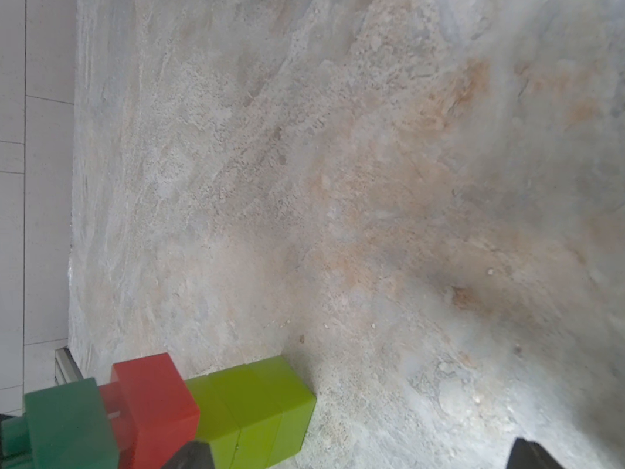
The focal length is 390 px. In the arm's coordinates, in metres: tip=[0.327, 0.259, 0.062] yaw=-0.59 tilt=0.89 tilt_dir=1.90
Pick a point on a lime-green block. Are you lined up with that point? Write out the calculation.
Lime-green block: at (294, 398)
Where the gripper would land if lowered vertically: (462, 401)
Error right in the image ≈ -0.080 m
Error up in the image ≈ -0.017 m
Image right, in the arm's axes = (cos(yaw), sin(yaw)) = (cos(-0.59), sin(-0.59)) = (0.831, -0.556)
Image up, in the arm's axes = (-sin(yaw), cos(yaw)) = (0.556, 0.831)
Move = error right × image right + error up × image up = -0.080 × (0.831, -0.556) + (-0.017) × (0.556, 0.831) = (-0.076, 0.030) m
Target = tip + move = (0.327, 0.259) + (-0.076, 0.030) = (0.251, 0.289) m
Distance to move = √((-0.076)² + 0.030²) = 0.082 m
Lined up (within 0.02 m)? 0.082 ≥ 0.02, so no
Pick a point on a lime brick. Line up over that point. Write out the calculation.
Lime brick: at (243, 393)
Where the gripper would land if lowered vertically: (462, 401)
Error right in the image ≈ -0.092 m
Error up in the image ≈ -0.013 m, after correcting for the viewing angle (in raw pixels, the point is above the landing spot)
Image right, in the arm's axes = (cos(yaw), sin(yaw)) = (cos(-0.59), sin(-0.59)) = (0.831, -0.556)
Image up, in the arm's axes = (-sin(yaw), cos(yaw)) = (0.556, 0.831)
Move = error right × image right + error up × image up = -0.092 × (0.831, -0.556) + (-0.013) × (0.556, 0.831) = (-0.084, 0.040) m
Target = tip + move = (0.327, 0.259) + (-0.084, 0.040) = (0.243, 0.299) m
Distance to move = √((-0.084)² + 0.040²) = 0.093 m
Lined up already (within 0.02 m)? 0.093 ≥ 0.02, so no
